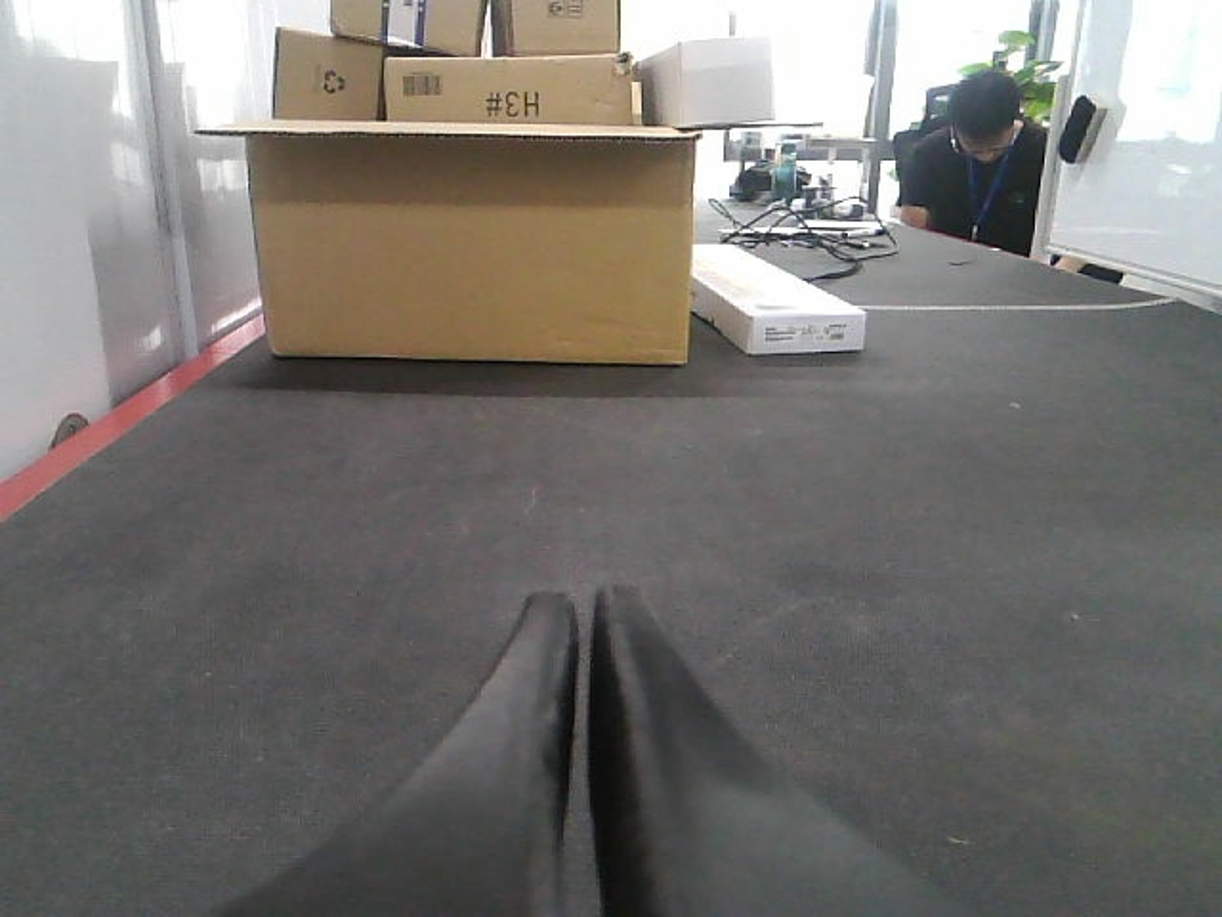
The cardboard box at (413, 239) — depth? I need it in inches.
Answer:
37.5 inches.
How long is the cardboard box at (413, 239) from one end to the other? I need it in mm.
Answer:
435 millimeters.
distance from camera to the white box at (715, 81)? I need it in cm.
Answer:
84.7 centimeters.
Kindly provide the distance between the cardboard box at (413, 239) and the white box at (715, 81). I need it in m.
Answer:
0.331 meters.
